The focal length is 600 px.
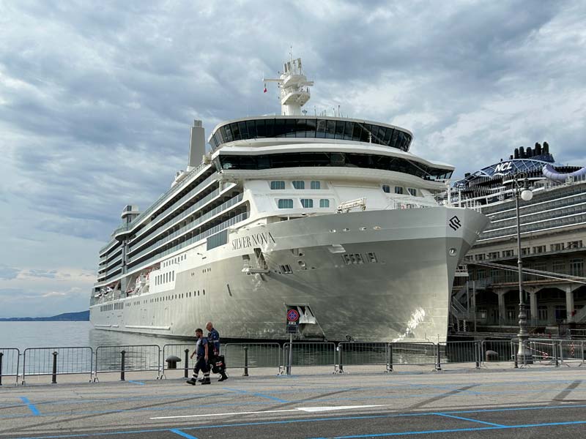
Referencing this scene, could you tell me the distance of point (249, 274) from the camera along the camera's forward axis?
30.0 m

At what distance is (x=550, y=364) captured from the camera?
21.1m

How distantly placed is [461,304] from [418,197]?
37517 mm

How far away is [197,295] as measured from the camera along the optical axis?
37.9 m

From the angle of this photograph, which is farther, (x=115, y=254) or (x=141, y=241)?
(x=115, y=254)

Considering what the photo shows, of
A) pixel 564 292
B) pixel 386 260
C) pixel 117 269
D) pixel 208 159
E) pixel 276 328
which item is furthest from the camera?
pixel 117 269

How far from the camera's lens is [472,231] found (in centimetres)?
2623

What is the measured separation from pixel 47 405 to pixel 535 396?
9.15 m

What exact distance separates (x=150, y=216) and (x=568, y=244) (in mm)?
41710

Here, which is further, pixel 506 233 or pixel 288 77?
pixel 506 233

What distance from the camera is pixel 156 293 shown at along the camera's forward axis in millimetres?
49625

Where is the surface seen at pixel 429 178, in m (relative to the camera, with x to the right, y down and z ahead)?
(7.80, -2.32, 34.16)

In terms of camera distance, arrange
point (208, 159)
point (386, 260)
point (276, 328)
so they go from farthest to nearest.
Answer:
point (208, 159)
point (276, 328)
point (386, 260)

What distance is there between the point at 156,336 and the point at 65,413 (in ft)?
144

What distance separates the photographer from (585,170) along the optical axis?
70.6 metres

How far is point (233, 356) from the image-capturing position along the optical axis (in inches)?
1198

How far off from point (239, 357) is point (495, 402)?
2069 centimetres

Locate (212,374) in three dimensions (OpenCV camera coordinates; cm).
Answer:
(-245, 474, 1830)

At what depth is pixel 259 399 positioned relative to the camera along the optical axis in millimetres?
11367

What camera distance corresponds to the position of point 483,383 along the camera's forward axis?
14.6 metres

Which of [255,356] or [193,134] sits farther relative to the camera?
[193,134]

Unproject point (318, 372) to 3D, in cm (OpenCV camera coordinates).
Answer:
(76, 460, 1794)

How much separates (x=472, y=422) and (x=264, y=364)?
20.7 metres
